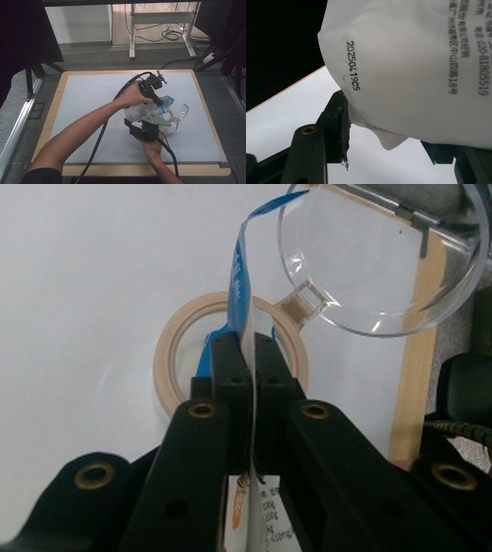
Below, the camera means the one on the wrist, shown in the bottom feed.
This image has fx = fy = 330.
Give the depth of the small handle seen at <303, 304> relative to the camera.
Roughly 17.5 cm.
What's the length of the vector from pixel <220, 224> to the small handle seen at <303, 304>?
Roughly 15.6 cm.
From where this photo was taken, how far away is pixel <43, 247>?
Roughly 24.3 cm.
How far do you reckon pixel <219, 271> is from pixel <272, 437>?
Roughly 21.6 cm.
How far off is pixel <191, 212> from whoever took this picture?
Roughly 28.4 cm.
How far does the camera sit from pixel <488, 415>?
Roughly 36.8 cm.
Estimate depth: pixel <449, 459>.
Roughly 6.8 cm.
